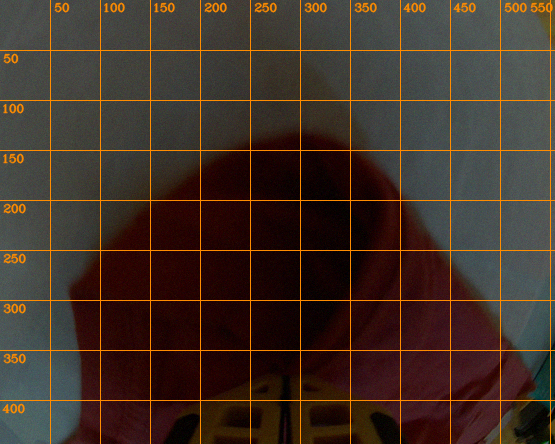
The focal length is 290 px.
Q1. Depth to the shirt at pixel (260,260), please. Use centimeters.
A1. 8.0

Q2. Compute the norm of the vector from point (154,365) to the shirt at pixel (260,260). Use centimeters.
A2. 4.8

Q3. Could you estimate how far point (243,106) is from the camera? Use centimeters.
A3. 6.7

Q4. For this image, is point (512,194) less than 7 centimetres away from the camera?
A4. No

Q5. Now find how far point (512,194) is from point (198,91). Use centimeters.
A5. 16.8

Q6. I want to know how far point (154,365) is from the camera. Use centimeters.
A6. 7.7

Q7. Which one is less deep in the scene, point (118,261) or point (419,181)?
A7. point (118,261)

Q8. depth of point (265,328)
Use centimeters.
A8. 8.5

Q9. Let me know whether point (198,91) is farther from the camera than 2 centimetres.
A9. Yes

